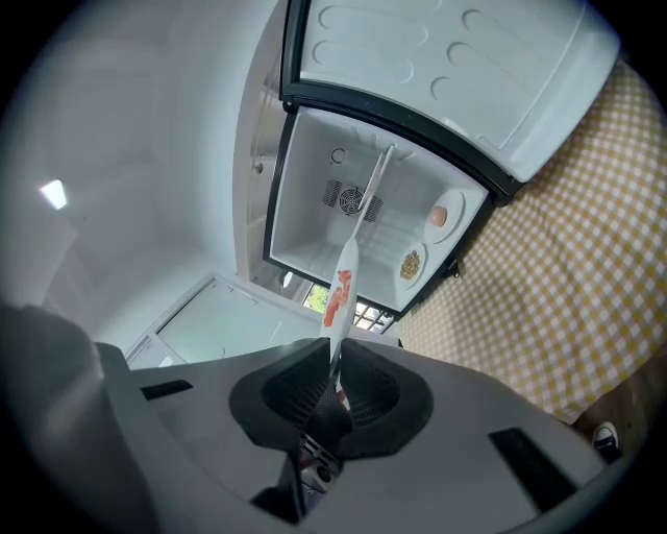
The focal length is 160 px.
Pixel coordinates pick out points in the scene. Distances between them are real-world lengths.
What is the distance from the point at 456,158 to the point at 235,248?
75.77 inches

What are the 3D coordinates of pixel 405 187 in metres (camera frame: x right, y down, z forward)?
(0.221, -0.234, 0.436)

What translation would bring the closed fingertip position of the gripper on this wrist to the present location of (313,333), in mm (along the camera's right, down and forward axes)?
(-209, 666, 1419)

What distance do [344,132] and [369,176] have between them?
0.168m

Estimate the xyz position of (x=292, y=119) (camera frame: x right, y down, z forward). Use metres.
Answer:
(-0.084, -0.287, 0.246)

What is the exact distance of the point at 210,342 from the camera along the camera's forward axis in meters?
1.118

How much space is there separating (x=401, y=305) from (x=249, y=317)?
1.533 metres

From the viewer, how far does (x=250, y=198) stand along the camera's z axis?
8.728 feet

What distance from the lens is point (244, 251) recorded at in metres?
1.766

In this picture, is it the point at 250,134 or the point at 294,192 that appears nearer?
the point at 294,192

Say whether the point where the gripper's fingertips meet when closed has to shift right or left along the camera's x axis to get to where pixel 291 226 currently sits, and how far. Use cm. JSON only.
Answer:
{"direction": "left", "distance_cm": 12.1}

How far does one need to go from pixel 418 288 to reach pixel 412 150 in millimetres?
324

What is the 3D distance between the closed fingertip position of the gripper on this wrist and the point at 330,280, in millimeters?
328

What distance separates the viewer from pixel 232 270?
1.790m

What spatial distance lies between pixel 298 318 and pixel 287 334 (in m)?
0.217

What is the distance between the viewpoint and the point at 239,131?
0.935m

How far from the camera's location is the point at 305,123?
25.9 centimetres

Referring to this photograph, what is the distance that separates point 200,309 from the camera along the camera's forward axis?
51.83 inches

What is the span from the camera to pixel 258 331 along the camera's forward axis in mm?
1375

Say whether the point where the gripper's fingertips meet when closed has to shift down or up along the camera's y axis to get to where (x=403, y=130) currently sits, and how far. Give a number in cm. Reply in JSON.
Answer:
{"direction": "up", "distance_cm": 26.4}

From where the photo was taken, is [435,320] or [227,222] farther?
[227,222]

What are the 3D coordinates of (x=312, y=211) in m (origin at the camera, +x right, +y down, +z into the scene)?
(-0.080, -0.186, 0.547)

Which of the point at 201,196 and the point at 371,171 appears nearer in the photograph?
the point at 371,171

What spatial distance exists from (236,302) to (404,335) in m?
1.679

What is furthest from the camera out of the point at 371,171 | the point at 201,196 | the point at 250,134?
the point at 201,196

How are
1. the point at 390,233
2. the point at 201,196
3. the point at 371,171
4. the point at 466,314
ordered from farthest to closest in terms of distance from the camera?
the point at 201,196, the point at 390,233, the point at 371,171, the point at 466,314

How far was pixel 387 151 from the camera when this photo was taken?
0.993ft
